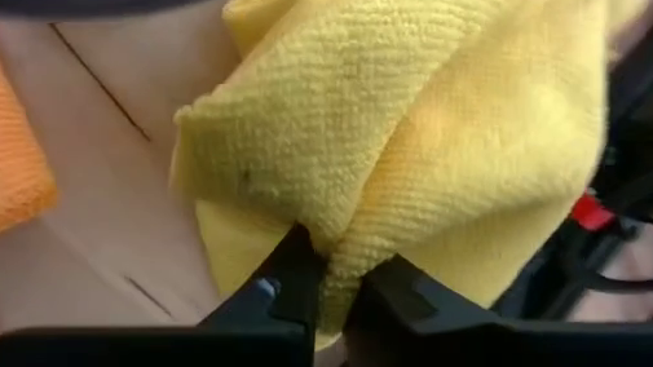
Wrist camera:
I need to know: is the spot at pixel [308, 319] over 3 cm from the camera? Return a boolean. true
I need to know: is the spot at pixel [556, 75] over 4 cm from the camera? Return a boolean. true
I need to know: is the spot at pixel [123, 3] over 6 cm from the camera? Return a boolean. true
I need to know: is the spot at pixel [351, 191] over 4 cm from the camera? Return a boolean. true
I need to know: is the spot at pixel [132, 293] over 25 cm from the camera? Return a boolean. false
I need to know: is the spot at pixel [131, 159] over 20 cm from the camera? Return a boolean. false
